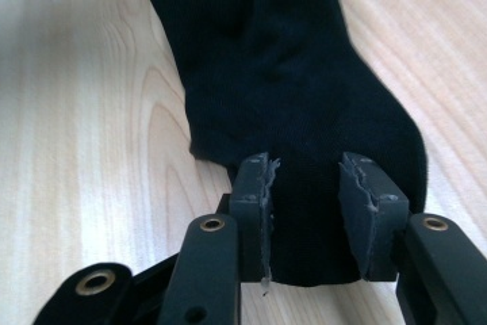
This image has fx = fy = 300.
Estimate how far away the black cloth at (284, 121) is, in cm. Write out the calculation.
Physical size ≈ 7.2 cm
Opposite edges: (218, 163), (367, 69)
Size in pixels = √((367 − 218)² + (163 − 69)²) = 176 px
Distance = focal length × physical size ÷ size in pixels = 300 × 7.2 ÷ 176 = 12.3 cm
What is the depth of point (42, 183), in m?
0.147
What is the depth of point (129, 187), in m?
0.139
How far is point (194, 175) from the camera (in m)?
0.136
